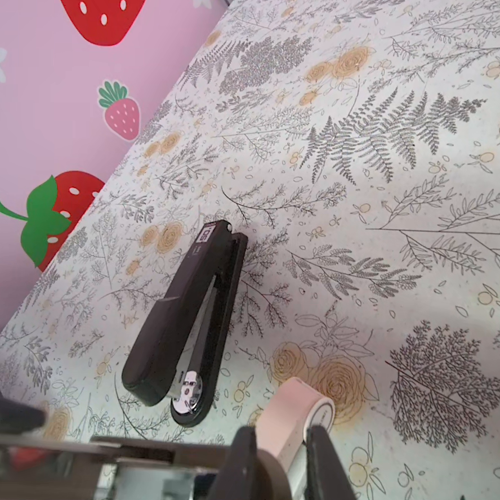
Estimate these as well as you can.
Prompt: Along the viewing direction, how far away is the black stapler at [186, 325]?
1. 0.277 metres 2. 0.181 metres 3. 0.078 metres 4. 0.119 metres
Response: 1. 0.277 metres

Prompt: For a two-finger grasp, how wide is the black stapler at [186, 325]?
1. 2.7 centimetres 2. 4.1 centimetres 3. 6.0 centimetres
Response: 3. 6.0 centimetres

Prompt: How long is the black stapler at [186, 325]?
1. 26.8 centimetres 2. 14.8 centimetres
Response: 2. 14.8 centimetres

